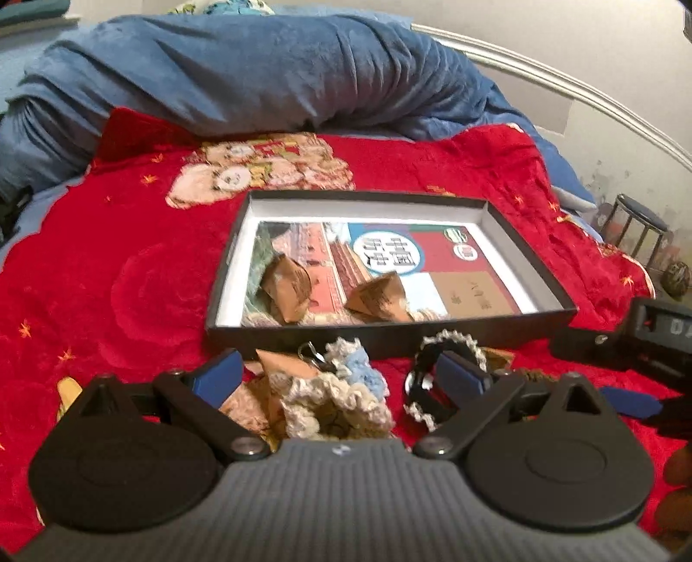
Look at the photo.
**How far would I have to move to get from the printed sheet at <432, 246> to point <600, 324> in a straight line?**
9.2 inches.

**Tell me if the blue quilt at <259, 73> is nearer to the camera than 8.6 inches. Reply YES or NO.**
NO.

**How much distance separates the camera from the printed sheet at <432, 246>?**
14.3 inches.

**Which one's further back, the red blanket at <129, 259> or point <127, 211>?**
Point <127, 211>.

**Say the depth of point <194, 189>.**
17.0 inches.

